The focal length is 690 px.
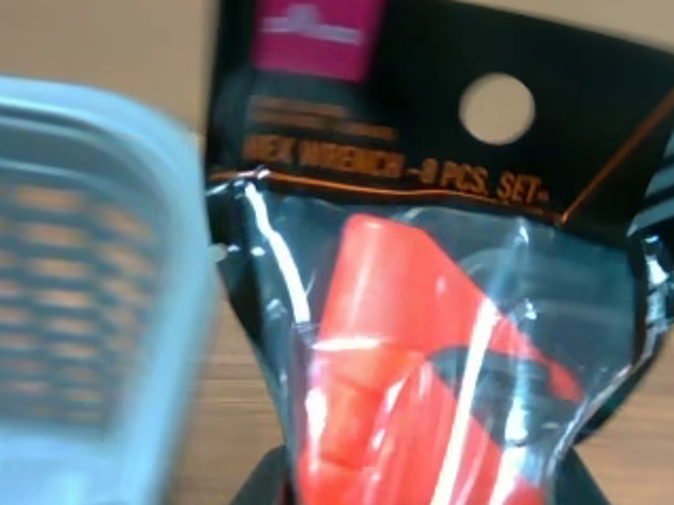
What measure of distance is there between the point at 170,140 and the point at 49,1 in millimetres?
409

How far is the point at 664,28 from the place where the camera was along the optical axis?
55.9cm

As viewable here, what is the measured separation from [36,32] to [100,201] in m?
0.41

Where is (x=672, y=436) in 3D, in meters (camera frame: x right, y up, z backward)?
(0.274, -0.151, -0.532)

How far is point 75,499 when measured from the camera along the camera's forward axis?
16.75 inches

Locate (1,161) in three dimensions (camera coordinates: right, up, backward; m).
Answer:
(-0.124, 0.034, -0.273)

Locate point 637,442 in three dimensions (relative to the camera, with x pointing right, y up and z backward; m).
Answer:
(0.240, -0.152, -0.524)

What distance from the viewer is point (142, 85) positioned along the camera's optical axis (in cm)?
65.2

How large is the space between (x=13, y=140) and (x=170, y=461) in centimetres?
14.3

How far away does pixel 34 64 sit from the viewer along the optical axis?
64.0 centimetres

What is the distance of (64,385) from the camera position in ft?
1.32

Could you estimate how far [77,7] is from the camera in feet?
1.94

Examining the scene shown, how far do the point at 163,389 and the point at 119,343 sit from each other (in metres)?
0.17

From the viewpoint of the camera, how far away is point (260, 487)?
0.268 feet

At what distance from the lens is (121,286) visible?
31.8cm

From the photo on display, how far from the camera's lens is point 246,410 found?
1.666 ft

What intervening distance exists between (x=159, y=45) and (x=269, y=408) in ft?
1.08

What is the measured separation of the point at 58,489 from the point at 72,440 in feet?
0.09
